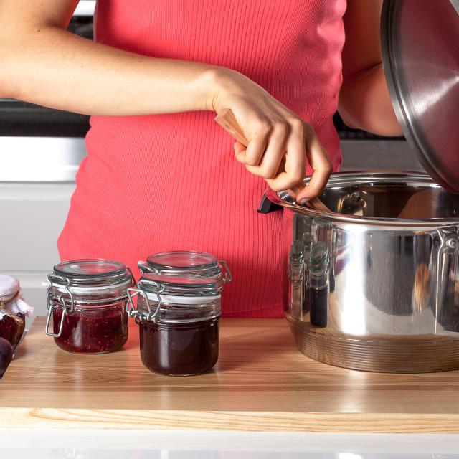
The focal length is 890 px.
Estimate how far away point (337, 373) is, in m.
0.948
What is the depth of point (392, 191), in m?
1.116
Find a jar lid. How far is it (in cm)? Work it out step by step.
Location: (176, 298)
Edges: (129, 298), (219, 299)
Size in pixels = sqrt((219 - 129)**2 + (299 - 298)**2) = 90 px
Actual size ~ 9.3 cm
Distance = focal length * actual size / size in pixels = 890 * 9.3 / 90 = 92.0 cm
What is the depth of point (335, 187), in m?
1.101
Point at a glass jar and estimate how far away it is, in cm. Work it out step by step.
Location: (177, 323)
Edges: (166, 274), (189, 375)
Size in pixels = sqrt((189 - 166)**2 + (375 - 274)**2) = 104 px
Actual size ~ 10.7 cm
Distance = focal length * actual size / size in pixels = 890 * 10.7 / 104 = 91.6 cm
